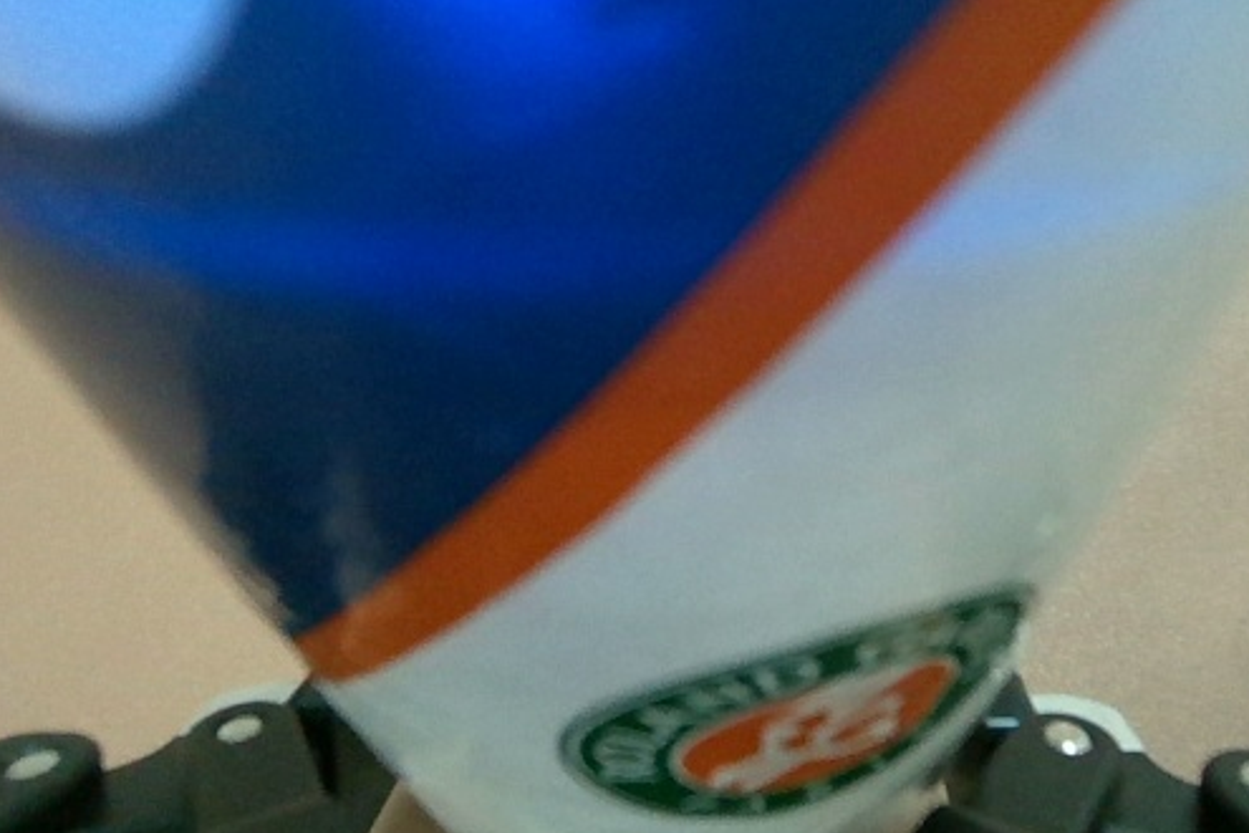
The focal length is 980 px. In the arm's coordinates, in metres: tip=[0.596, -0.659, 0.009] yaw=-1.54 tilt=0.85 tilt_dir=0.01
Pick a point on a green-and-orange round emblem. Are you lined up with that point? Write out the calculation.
Green-and-orange round emblem: pixel (801, 725)
Where the gripper would land if it went straight down: (683, 660)
Gap right in the image ≈ 0.016 m
Gap up in the image ≈ -0.027 m
Image right, in the arm's axes = (cos(yaw), sin(yaw)) = (cos(-1.54), sin(-1.54)) = (0.031, -1.000)
Image up, in the arm's axes = (-sin(yaw), cos(yaw)) = (1.000, 0.031)
Move = gap right × image right + gap up × image up = 0.016 × (0.031, -1.000) + (-0.027) × (1.000, 0.031) = (-0.027, -0.017) m
New position = tip + move = (0.596, -0.659) + (-0.027, -0.017) = (0.569, -0.676) m
Distance to move = √((-0.027)² + (-0.017)²) = 0.032 m
Lined up (within 0.02 m)? 0.032 ≥ 0.02, so no
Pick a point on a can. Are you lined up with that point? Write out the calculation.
Can: pixel (765, 256)
Where the gripper would land if it went straight down: (683, 660)
Gap right in the image ≈ 0.013 m
Gap up in the image ≈ 0.024 m
Image right, in the arm's axes = (cos(yaw), sin(yaw)) = (cos(-1.54), sin(-1.54)) = (0.031, -1.000)
Image up, in the arm's axes = (-sin(yaw), cos(yaw)) = (1.000, 0.031)
Move = gap right × image right + gap up × image up = 0.013 × (0.031, -1.000) + 0.024 × (1.000, 0.031) = (0.024, -0.012) m
New position = tip + move = (0.596, -0.659) + (0.024, -0.012) = (0.620, -0.671) m
Distance to move = √(0.024² + (-0.012)²) = 0.027 m
Lined up (within 0.02 m)? 0.027 ≥ 0.02, so no
